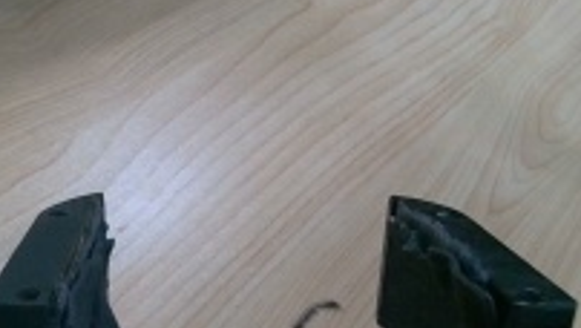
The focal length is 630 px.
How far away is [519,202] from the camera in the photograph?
311 mm

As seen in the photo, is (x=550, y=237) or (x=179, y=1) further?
(x=550, y=237)

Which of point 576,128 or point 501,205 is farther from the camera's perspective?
point 576,128

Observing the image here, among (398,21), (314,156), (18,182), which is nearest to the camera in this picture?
(18,182)

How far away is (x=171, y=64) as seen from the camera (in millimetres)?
248

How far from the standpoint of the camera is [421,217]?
0.102 meters

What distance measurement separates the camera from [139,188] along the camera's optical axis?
0.207 meters

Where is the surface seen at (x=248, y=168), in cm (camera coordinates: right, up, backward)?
(-1.6, -0.2, -23.8)

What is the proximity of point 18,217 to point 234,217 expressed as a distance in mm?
75

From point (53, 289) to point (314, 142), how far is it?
197mm

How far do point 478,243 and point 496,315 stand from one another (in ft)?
0.049

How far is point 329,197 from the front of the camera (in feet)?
0.822

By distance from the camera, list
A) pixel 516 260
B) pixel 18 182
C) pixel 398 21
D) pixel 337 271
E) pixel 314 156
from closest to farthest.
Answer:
pixel 516 260 < pixel 18 182 < pixel 337 271 < pixel 314 156 < pixel 398 21

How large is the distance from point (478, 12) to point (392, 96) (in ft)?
0.394

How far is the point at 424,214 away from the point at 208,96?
0.159 meters

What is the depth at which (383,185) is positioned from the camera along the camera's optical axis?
271 millimetres

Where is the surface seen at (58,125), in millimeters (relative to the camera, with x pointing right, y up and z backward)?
(-79, 14, -205)

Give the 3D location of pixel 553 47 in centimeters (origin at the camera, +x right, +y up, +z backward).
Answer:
(15.5, 6.8, -41.8)

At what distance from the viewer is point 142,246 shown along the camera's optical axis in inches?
7.69

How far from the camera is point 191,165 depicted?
22.5 centimetres

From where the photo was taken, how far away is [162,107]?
23.3 cm

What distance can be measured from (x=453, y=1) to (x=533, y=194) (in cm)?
12.9
